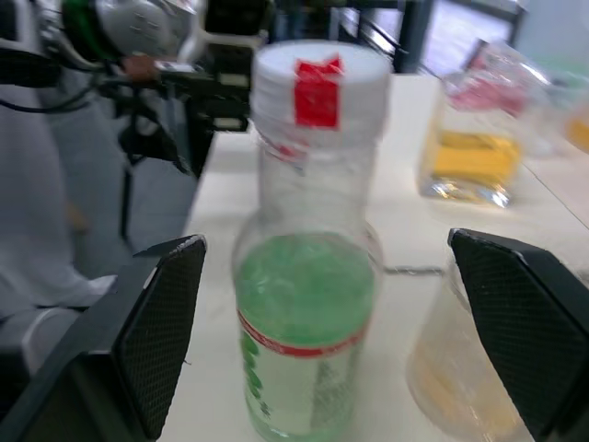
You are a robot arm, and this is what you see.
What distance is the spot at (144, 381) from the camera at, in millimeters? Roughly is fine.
64
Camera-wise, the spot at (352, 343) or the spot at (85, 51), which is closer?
spot at (352, 343)
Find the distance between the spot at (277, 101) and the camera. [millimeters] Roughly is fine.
91
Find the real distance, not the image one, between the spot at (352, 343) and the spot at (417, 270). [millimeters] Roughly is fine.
175
